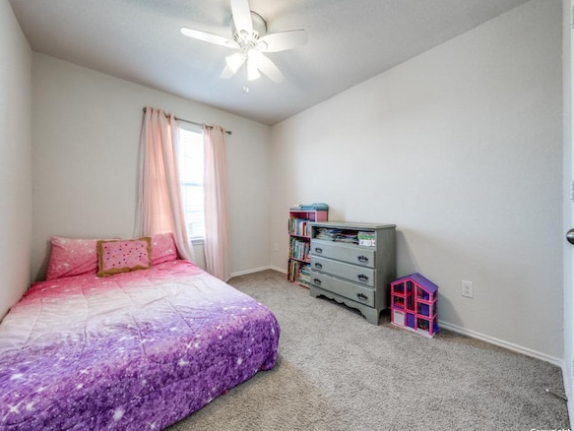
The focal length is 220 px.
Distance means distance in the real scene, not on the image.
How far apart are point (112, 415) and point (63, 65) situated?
3002 millimetres

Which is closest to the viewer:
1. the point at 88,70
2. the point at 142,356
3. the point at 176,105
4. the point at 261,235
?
the point at 142,356

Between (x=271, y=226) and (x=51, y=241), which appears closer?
(x=51, y=241)

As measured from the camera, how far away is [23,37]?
1.74 m

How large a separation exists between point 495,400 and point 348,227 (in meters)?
1.40

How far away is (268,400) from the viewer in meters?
1.25

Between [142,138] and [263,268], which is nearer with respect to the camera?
[142,138]

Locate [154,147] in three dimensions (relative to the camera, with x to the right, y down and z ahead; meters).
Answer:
(-1.60, -0.82, 2.56)

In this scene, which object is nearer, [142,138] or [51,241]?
[51,241]

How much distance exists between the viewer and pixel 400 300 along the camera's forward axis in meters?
2.09

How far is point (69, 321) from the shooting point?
1.25m

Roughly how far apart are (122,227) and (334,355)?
2502 millimetres

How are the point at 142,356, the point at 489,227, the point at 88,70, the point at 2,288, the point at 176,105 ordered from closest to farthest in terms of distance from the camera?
1. the point at 142,356
2. the point at 2,288
3. the point at 489,227
4. the point at 88,70
5. the point at 176,105

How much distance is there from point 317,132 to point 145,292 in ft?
8.82

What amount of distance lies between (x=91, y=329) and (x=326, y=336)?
1.59m

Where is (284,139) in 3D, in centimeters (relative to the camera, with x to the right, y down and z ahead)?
(-6, -124, 355)

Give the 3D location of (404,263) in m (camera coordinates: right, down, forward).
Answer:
(1.15, 0.47, 2.24)

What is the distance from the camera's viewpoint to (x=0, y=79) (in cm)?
135

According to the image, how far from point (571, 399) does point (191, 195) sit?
3.42 m

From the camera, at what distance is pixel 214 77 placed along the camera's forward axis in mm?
2336

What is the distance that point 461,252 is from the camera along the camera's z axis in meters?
1.89

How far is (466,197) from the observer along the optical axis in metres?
1.86

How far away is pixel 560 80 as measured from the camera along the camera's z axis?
4.86 ft
